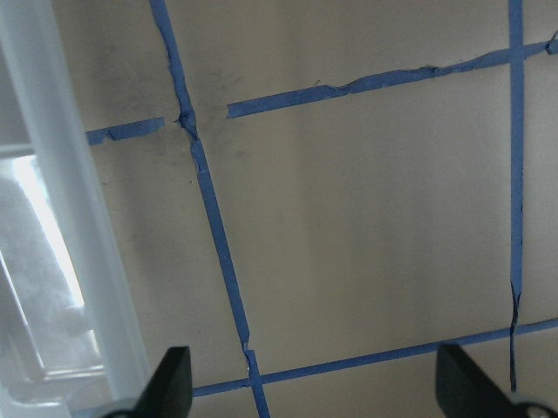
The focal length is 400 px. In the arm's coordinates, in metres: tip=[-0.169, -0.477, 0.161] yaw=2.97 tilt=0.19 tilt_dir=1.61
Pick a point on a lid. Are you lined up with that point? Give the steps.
Lid: pixel (61, 226)
Where the gripper would land: (287, 225)
Gap right in the image ≈ -0.175 m
Gap up in the image ≈ 0.004 m
Image right, in the arm's axes = (cos(yaw), sin(yaw)) = (cos(2.97), sin(2.97)) = (-0.985, 0.171)
Image up, in the arm's axes = (-sin(yaw), cos(yaw)) = (-0.171, -0.985)
Move = gap right · image right + gap up · image up = -0.175 · (-0.985, 0.171) + 0.004 · (-0.171, -0.985) = (0.172, -0.034) m
Goal = tip + move = (-0.169, -0.477) + (0.172, -0.034) = (0.003, -0.511) m
Distance to move = √(0.172² + (-0.034)²) = 0.175 m
Lined up (within 0.02 m)? 0.175 ≥ 0.02, so no
